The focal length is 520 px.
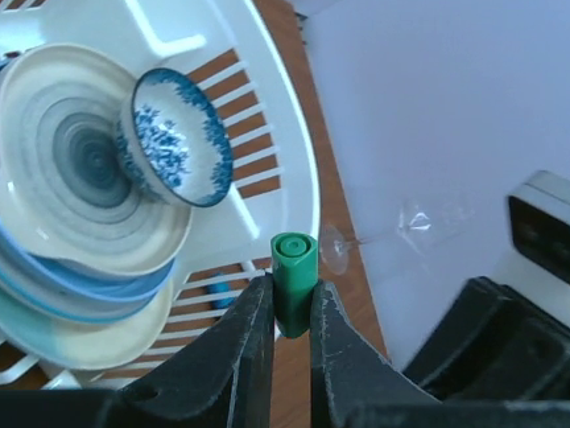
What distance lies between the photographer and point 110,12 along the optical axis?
439 mm

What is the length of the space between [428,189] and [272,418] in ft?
1.553

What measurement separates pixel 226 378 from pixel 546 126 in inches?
32.00

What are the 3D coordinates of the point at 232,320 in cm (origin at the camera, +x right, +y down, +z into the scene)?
(-1.1, 2.2, 10.9)

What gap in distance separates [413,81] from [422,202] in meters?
0.285

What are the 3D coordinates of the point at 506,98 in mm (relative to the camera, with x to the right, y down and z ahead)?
(354, -185, 796)

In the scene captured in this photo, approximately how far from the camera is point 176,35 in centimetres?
49.0

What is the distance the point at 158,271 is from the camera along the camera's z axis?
16.71 inches

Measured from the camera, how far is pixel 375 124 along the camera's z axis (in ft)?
3.047

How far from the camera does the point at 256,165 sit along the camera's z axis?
51.6 centimetres

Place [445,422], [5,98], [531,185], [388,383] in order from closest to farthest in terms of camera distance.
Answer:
[445,422], [388,383], [531,185], [5,98]

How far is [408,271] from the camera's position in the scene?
0.892 m

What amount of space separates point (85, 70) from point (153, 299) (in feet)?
0.642

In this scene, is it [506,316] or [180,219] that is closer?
[506,316]

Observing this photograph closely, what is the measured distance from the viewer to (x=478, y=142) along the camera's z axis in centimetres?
82.2

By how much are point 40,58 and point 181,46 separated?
13.0cm

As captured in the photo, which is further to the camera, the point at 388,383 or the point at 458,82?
the point at 458,82

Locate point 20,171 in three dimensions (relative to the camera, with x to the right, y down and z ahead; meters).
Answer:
(-0.175, -0.029, 0.351)

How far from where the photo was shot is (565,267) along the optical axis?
223 millimetres

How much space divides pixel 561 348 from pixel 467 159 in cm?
67.0

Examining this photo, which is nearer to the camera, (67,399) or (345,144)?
(67,399)

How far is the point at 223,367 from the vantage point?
0.284ft

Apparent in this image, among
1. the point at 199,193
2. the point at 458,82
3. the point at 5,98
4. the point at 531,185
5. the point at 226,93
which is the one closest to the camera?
the point at 531,185
